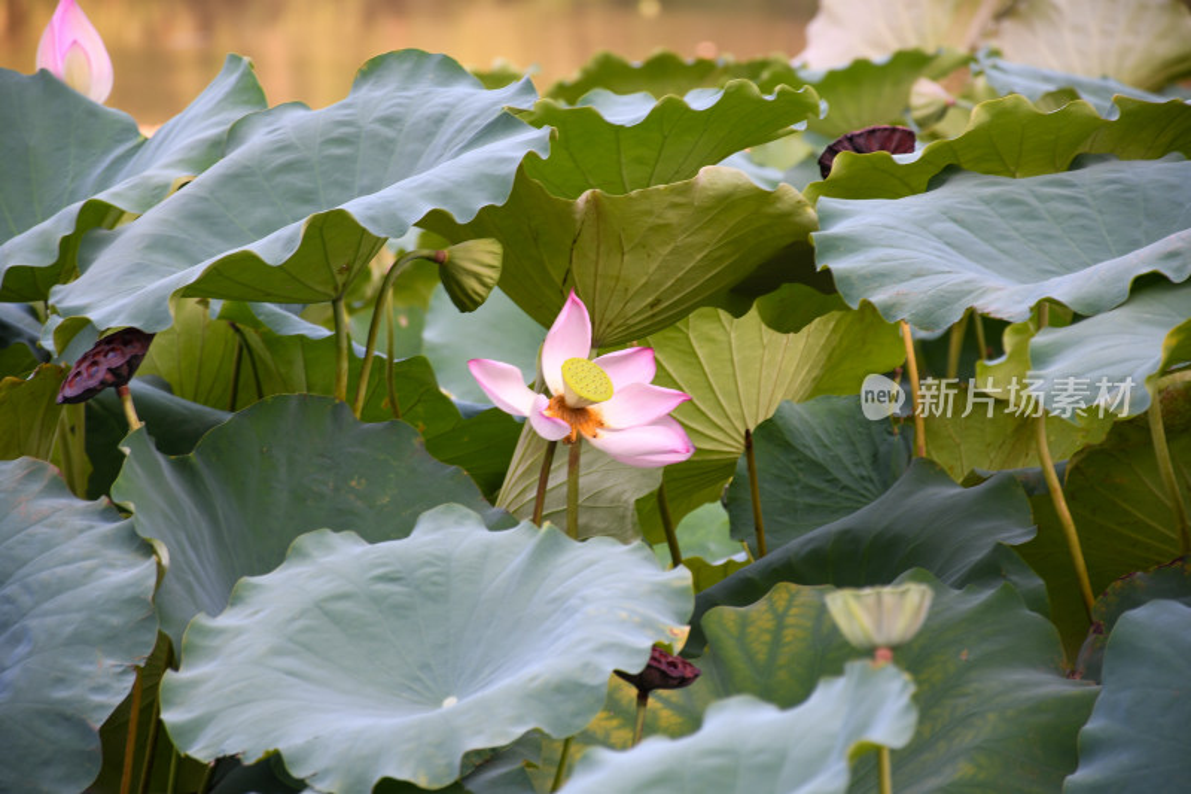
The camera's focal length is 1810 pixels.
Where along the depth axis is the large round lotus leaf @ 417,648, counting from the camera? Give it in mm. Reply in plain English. The large round lotus leaf @ 417,648 has a depth from the camera of 1462 millimeters.
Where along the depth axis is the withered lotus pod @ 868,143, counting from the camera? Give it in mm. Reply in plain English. The withered lotus pod @ 868,143 has a depth from the camera of 1873 millimeters.
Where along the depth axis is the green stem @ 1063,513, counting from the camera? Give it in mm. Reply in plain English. The green stem @ 1063,513 has a depth from the camera of 1672 millimeters.
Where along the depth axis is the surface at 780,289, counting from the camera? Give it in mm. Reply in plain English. The surface at 780,289 has a depth from the camera of 1871 millimeters.
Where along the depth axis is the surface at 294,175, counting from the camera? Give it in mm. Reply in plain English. The surface at 294,175 has a depth from the camera of 1734 millimeters.
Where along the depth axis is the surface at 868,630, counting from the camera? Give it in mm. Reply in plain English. The surface at 868,630 has a depth from the camera of 1176 millimeters.
